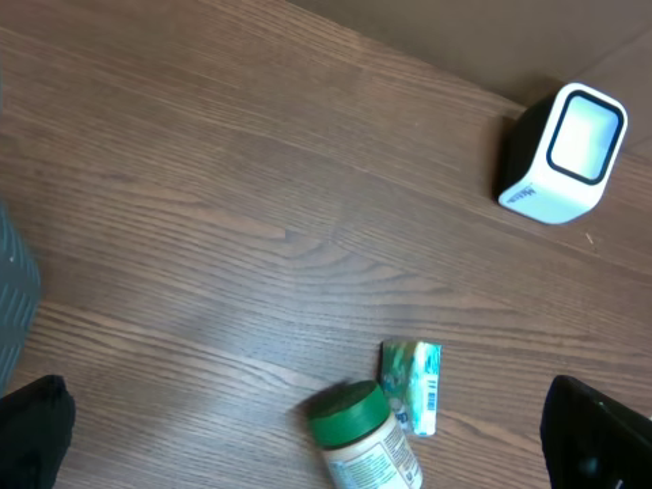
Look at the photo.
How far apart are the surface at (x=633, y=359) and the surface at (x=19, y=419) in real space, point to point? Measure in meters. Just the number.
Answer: 0.617
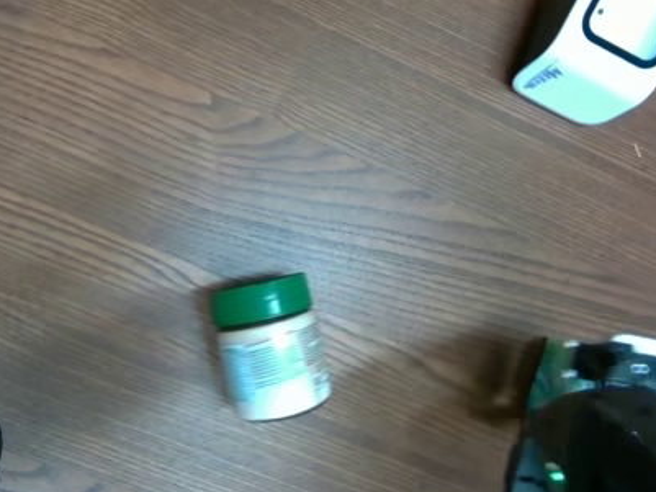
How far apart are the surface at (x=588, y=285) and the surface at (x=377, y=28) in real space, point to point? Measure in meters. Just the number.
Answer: 0.277
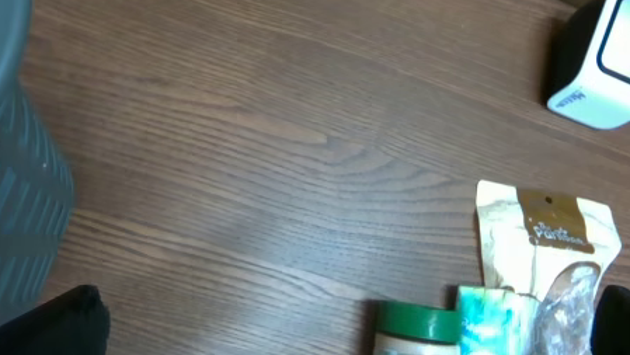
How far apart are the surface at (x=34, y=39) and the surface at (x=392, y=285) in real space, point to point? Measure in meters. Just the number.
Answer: 0.370
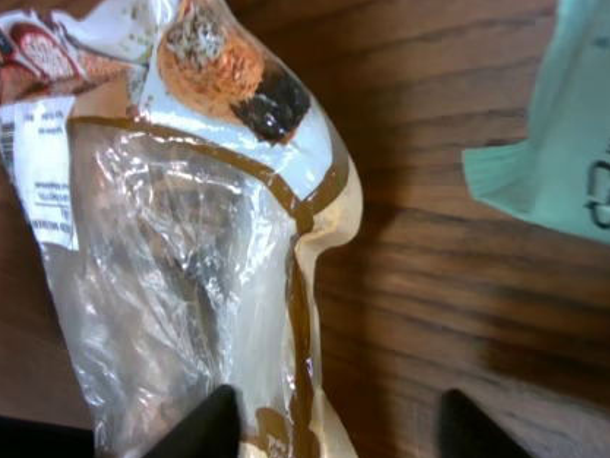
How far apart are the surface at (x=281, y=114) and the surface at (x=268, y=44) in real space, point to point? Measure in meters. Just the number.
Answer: 0.036
